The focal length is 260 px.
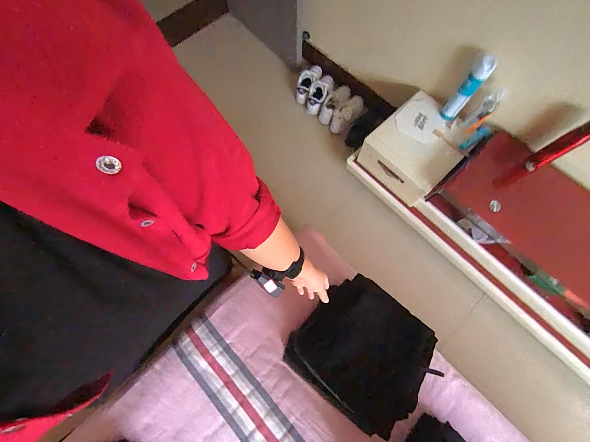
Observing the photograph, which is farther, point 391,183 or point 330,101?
point 330,101

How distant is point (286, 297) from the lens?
77.6 centimetres

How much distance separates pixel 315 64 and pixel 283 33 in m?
0.28

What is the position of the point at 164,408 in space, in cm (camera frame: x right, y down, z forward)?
(-35.6, 51.2, 70.2)

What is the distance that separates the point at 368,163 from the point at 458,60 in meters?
0.53

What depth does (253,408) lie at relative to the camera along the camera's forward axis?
697 mm

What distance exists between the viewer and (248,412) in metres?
0.69

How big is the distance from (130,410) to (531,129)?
161.5cm

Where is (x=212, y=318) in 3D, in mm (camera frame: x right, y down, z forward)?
(-246, 294, 769)

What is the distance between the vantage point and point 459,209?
3.469 feet

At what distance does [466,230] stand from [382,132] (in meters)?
0.57

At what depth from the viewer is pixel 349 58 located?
148.6 cm

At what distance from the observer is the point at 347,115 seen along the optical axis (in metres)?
1.36

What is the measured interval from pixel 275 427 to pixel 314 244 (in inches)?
20.03

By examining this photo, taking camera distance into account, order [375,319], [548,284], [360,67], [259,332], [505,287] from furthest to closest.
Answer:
[360,67]
[505,287]
[548,284]
[259,332]
[375,319]

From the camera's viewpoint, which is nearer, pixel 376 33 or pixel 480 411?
pixel 480 411

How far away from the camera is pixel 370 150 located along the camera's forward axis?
1.19 m

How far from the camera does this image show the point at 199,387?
0.72m

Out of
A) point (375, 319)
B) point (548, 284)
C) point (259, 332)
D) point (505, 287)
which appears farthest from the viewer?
point (505, 287)

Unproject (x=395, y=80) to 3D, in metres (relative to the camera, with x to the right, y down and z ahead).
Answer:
(0.526, -0.739, 1.345)

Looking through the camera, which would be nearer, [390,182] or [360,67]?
[390,182]

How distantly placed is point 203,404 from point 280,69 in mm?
1632

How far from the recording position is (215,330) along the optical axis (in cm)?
76.1
